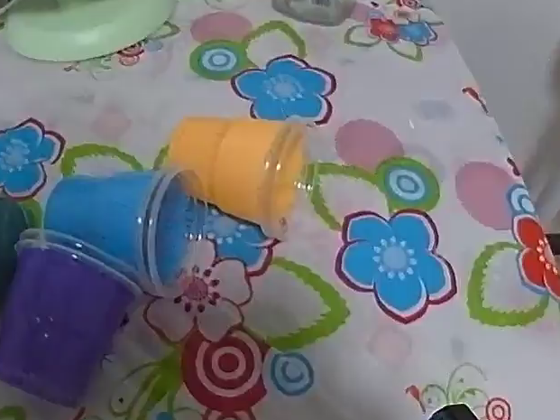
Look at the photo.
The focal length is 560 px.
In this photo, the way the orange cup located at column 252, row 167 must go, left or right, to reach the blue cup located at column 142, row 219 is left.
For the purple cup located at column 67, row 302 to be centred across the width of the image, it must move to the right.
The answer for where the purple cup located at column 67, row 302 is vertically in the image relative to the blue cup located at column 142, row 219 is down.
